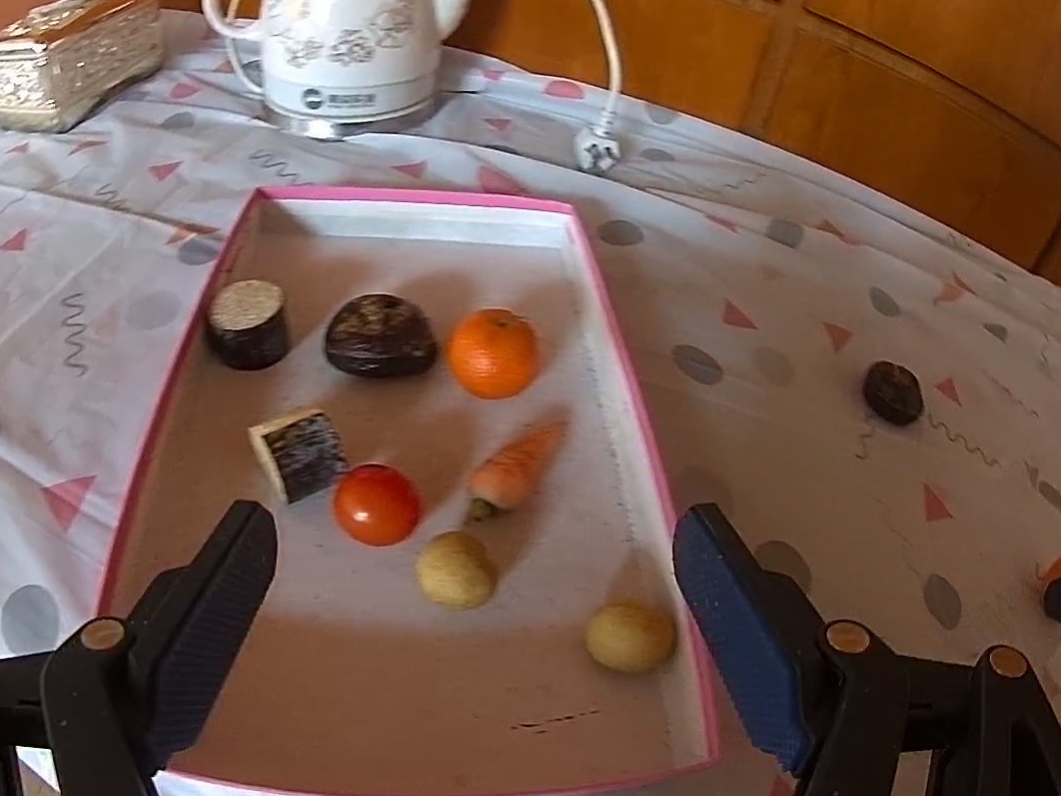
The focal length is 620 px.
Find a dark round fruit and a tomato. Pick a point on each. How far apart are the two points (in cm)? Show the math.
Dark round fruit: pixel (892, 391), depth ≈ 29.9 cm
Tomato: pixel (375, 500), depth ≈ 20.1 cm
Difference across the image ≈ 27.9 cm
Depth difference = 29.9 - 20.1 = 9.8 cm
Straight-line distance = √(difference across the image² + depth difference²) = √(27.9² + 9.8²) = 29.6 cm
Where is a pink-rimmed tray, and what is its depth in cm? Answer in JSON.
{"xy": [358, 689], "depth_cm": 17.3}
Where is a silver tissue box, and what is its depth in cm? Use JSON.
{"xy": [53, 66], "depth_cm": 40.7}
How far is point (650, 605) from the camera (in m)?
0.186
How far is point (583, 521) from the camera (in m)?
0.231
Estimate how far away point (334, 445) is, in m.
0.210
